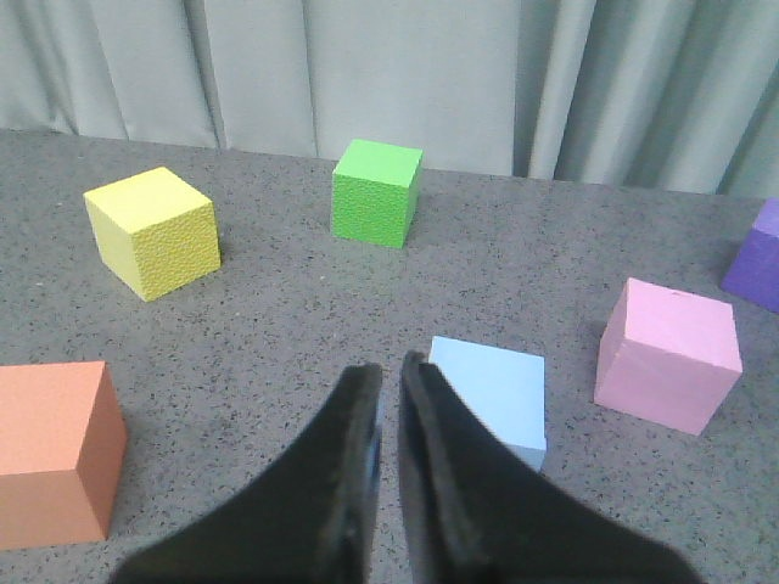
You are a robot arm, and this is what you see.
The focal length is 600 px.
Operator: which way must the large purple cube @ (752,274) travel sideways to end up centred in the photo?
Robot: left
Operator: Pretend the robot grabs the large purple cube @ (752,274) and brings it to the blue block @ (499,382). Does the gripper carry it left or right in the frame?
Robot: left
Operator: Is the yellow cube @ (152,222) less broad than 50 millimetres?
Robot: No.
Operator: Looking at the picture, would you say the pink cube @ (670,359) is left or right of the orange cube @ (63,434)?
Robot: right
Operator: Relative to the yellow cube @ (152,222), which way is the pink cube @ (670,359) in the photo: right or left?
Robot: right
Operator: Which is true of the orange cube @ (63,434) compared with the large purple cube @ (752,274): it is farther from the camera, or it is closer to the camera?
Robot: closer
